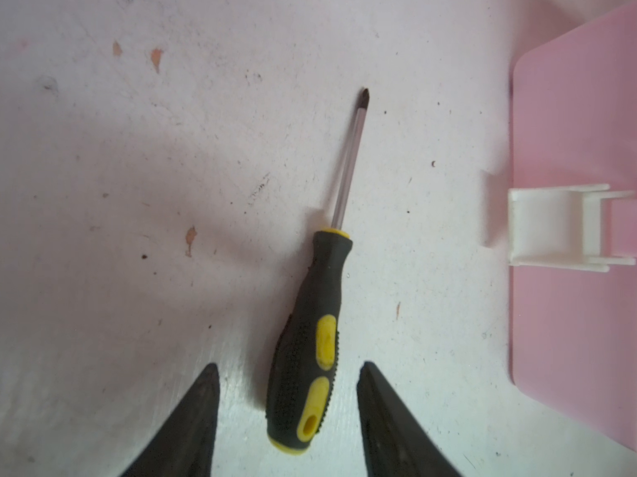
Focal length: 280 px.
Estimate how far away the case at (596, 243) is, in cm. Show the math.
Real span ≈ 24.1 cm
Endpoints: (596, 19), (596, 428)
Span in pixels = 428 - 19 = 409 px
Distance = focal length × real span / span in pixels = 280 × 24.1 / 409 = 16.5 cm
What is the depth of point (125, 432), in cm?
9.9
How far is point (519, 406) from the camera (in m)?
0.229
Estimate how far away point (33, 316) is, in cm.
8.7
